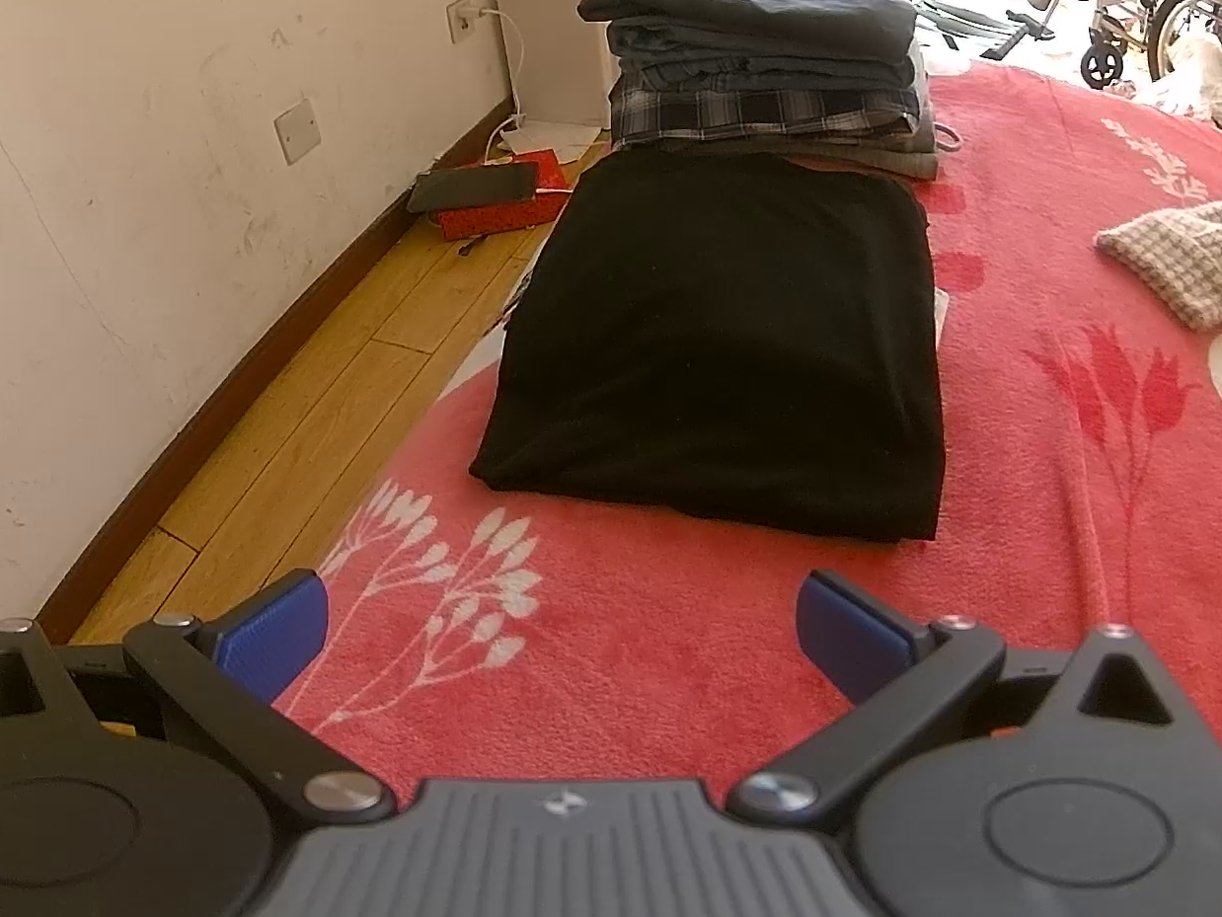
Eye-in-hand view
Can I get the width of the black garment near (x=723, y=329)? Roughly 22.1cm.
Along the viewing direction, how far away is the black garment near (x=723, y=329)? Roughly 34.8cm.
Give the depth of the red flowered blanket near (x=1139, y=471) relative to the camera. Roughly 31.1cm.
